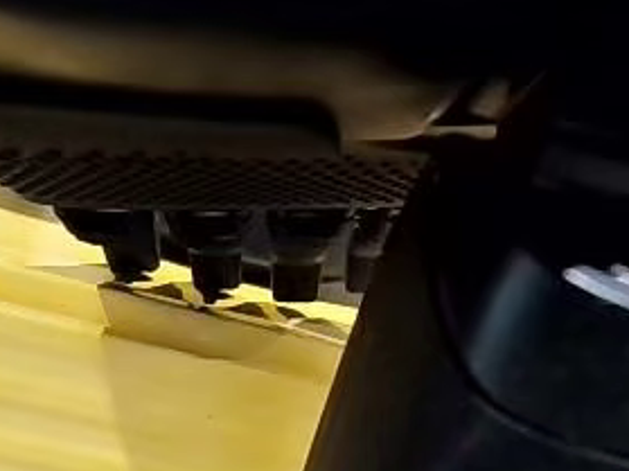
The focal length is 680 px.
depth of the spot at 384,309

Looks like 7.2 centimeters.

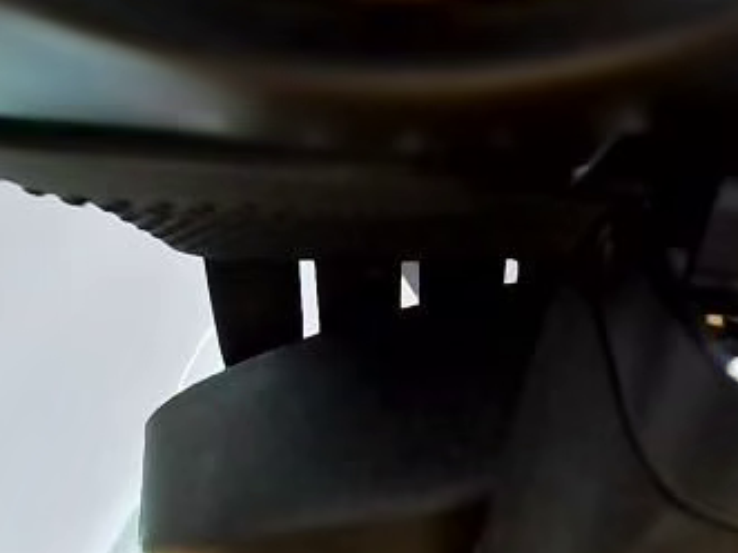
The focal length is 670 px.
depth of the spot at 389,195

Looks like 6.5 centimeters.

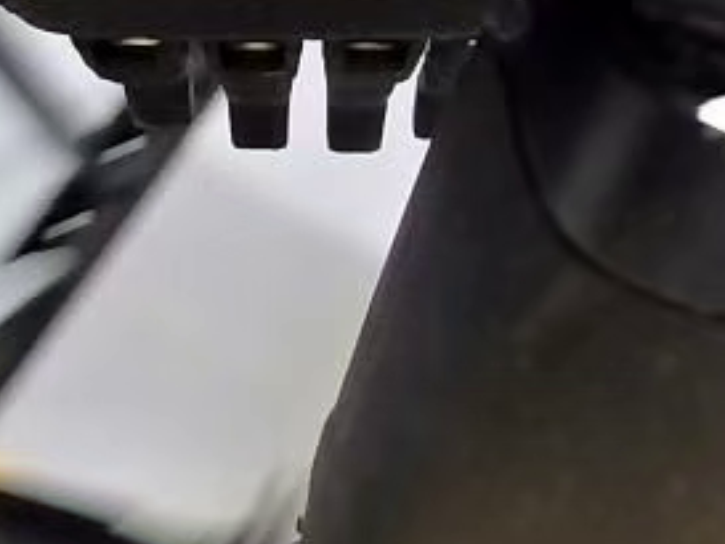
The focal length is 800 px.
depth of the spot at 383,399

Looks like 8.3 centimeters.

